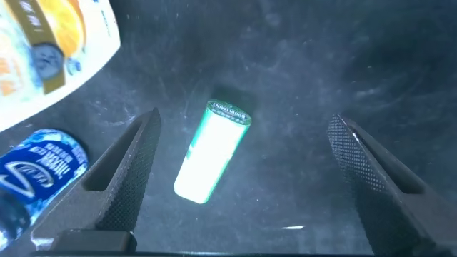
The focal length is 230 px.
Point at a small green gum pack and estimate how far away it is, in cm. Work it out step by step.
Location: (212, 151)
Edge pixels: (190, 143), (229, 160)
Size in the image = sqrt((229 - 190)^2 + (160 - 143)^2) = 43 px
Physical size: about 3.0 cm
Depth = focal length * physical size / size in the image = 230 * 3.0 / 43 = 16.0 cm
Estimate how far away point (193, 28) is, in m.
0.133
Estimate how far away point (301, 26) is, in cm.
12.7
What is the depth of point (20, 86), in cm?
8.3
